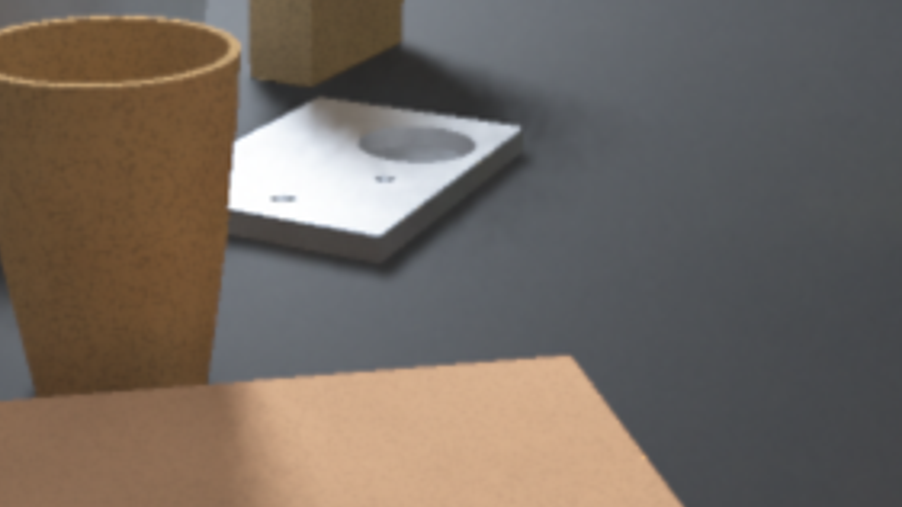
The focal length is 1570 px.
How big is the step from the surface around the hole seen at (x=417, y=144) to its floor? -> About 0.3 inches.
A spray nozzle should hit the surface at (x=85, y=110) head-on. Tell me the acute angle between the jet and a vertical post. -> About 87 deg.
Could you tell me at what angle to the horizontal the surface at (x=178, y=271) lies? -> About 83 deg.
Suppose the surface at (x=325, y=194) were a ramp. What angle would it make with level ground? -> About 0 deg.
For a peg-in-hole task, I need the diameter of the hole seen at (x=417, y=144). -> About 1.7 inches.
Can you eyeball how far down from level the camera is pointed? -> About 22 deg.
